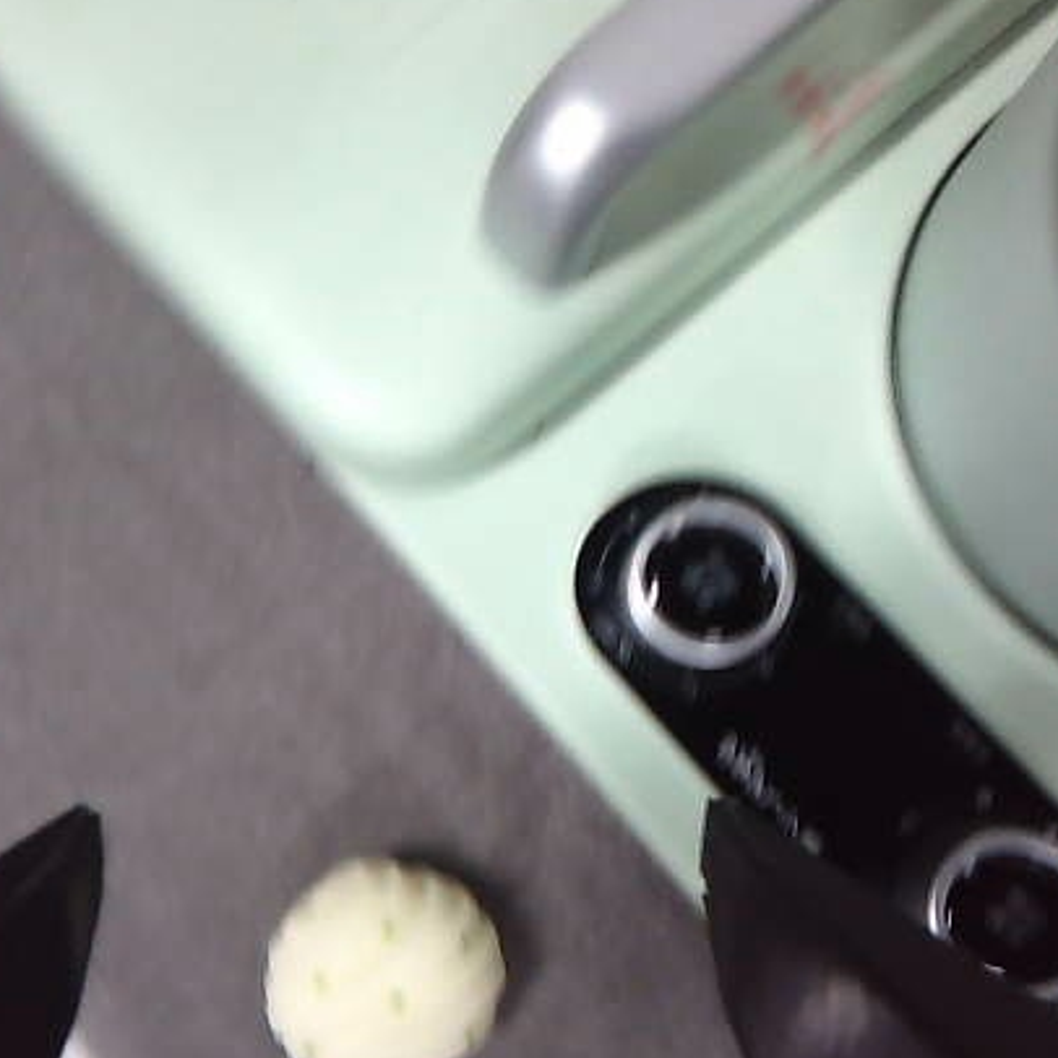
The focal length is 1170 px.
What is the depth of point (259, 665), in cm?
31.3
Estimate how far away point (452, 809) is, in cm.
30.6
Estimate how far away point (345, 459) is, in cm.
24.9
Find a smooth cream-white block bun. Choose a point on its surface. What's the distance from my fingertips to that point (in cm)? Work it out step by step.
Where the fingertips would meet: pixel (410, 843), depth: about 12.3 cm
Smooth cream-white block bun: pixel (384, 968), depth: about 27.0 cm
Forward = object depth - fingertip depth = 27.0 - 12.3 = 14.7 cm
Right of the fingertips: about -0.5 cm
Down from the fingertips: about 6.4 cm
Straight-line distance = sqrt(forward^2 + right^2 + down^2) = sqrt(14.7^2 + (-0.5)^2 + 6.4^2) = 16.0 cm
